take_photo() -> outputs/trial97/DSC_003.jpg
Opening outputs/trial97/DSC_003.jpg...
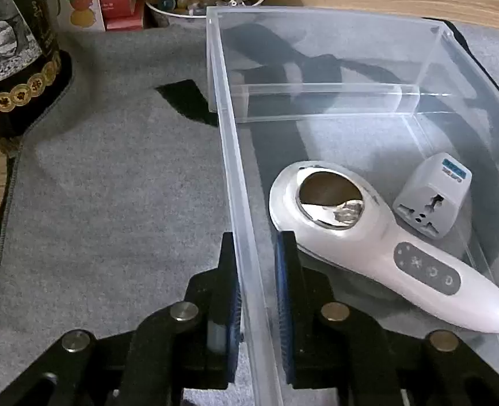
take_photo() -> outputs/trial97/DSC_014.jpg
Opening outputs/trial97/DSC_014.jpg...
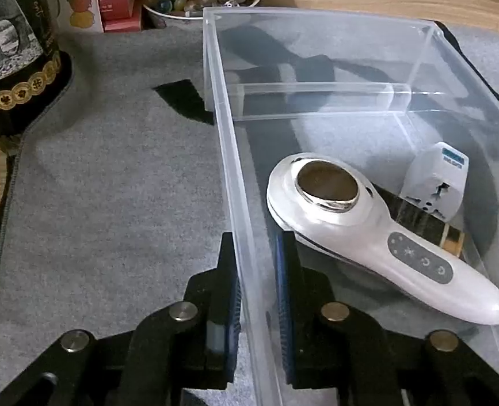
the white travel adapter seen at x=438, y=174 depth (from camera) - 17.2 centimetres
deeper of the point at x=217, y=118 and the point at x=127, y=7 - The point at x=127, y=7
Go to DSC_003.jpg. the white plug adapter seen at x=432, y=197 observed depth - 16.7 centimetres
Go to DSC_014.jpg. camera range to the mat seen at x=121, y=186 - 19.8 centimetres
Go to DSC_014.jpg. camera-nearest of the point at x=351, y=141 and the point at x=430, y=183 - The point at x=430, y=183
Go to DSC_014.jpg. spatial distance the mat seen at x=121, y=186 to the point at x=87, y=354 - 14.5 centimetres
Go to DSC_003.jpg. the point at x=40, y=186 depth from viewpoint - 18.6 centimetres
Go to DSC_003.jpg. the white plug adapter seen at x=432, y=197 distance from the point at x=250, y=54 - 13.3 centimetres
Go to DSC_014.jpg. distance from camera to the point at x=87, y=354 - 6.5 centimetres
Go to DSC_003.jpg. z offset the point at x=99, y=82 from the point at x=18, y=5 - 9.4 centimetres
